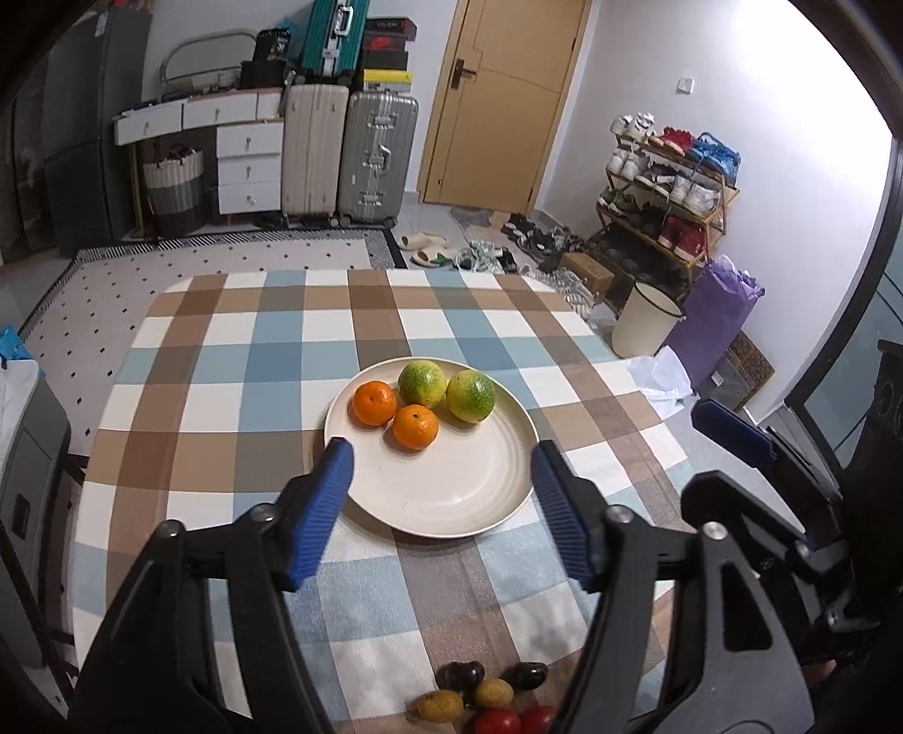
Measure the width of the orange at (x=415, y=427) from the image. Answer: roughly 4.0 centimeters
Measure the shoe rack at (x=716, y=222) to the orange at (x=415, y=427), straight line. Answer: roughly 167.4 centimeters
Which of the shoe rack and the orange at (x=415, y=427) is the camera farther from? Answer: the shoe rack
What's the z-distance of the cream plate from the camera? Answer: roughly 29.7 centimeters
